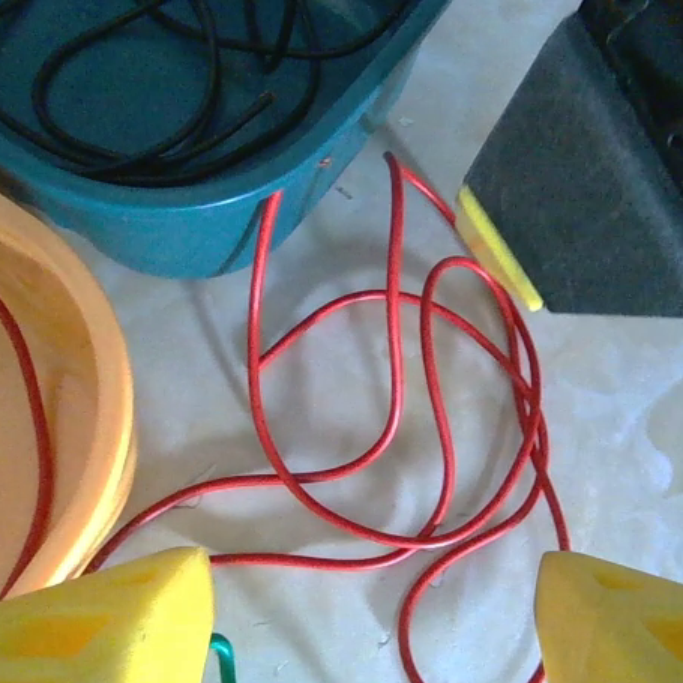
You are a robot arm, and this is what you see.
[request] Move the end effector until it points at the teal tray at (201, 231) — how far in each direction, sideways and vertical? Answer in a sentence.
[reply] Lining the jaws up with the teal tray at (201, 231) requires a translation of 4.2 cm left and 3.8 cm up.
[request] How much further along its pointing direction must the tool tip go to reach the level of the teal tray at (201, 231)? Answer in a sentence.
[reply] The teal tray at (201, 231) lies ahead of the gripper tips, along the gripper axis, by 7.4 cm.
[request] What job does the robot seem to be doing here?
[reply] Sorting cables into containers
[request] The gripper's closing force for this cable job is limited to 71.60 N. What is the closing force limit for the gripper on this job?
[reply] 71.60 N
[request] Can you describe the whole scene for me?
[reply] A long red cable lies in loose loops across a pale, whitish surface, between a teal container holding black cable and an orange container with red cable in it. Two yellow gripper fingers show at the bottom edge, with a bit of green cable near the left one. A dark object with a yellow edge sits at the upper right.
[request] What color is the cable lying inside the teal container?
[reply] Black
